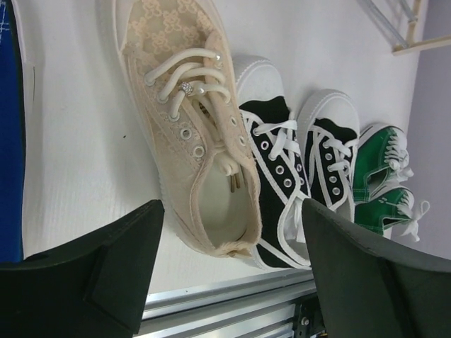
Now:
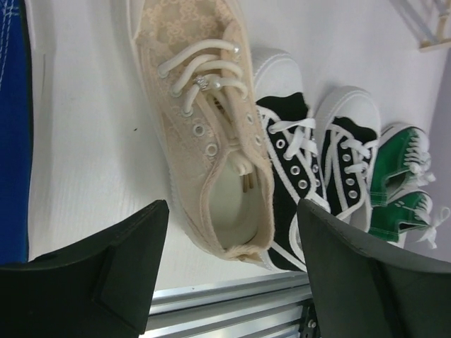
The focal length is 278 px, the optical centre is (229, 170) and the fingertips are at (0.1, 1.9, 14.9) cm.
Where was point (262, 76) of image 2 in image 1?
[244, 82]
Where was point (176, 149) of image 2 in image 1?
[164, 153]
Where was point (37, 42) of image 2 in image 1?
[27, 55]
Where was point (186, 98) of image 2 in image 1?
[172, 104]
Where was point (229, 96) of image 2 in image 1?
[212, 100]
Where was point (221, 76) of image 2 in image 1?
[205, 82]
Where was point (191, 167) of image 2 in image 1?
[180, 169]
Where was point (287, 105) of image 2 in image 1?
[269, 109]
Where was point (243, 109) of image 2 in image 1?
[226, 112]
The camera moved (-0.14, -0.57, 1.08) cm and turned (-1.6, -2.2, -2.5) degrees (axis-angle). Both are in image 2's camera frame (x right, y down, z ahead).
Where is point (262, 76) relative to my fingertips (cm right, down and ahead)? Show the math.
Same point in image 1: (244, 82)
Lens distortion: small
Without the rotation = (244, 82) rotated by (1.6, 2.2, 2.5) degrees = (259, 74)
Disparity in x = 259 - 262 = -3 px, too small to triangulate
Depth by eye ≈ 26.3 cm
Right of the camera = (x - centre x) · depth / focal length = (262 - 229) · 26.3 / 278 = 3.1 cm
Down from the camera = (y - centre y) · depth / focal length = (76 - 170) · 26.3 / 278 = -8.9 cm
Offset = (right, down, depth) - fingertips = (3.1, -8.9, 26.3) - (0.1, 1.9, 14.9) = (3.0, -10.8, 11.4) cm
Between the fingers? no
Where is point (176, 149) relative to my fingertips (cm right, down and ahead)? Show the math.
Same point in image 1: (164, 153)
Lens distortion: small
Without the rotation = (164, 153) rotated by (1.6, 2.2, 2.5) degrees = (176, 143)
Disparity in y = 143 - 149 = -6 px, too small to triangulate
Depth by eye ≈ 19.4 cm
Right of the camera = (x - centre x) · depth / focal length = (176 - 229) · 19.4 / 278 = -3.7 cm
Down from the camera = (y - centre y) · depth / focal length = (149 - 170) · 19.4 / 278 = -1.5 cm
Offset = (right, down, depth) - fingertips = (-3.7, -1.5, 19.4) - (0.1, 1.9, 14.9) = (-3.8, -3.4, 4.5) cm
Between the fingers? no
